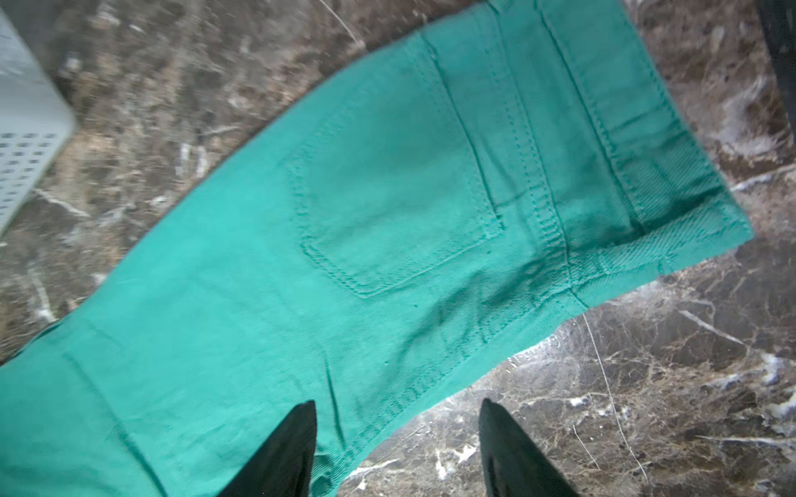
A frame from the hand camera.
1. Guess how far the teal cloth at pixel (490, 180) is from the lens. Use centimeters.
Approx. 19.1 centimeters.
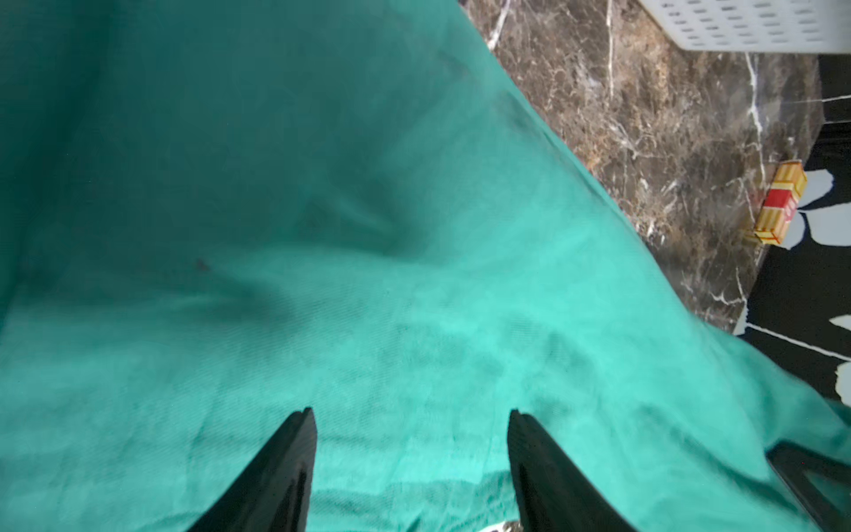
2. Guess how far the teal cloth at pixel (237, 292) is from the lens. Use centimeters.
Approx. 11.1 centimeters.
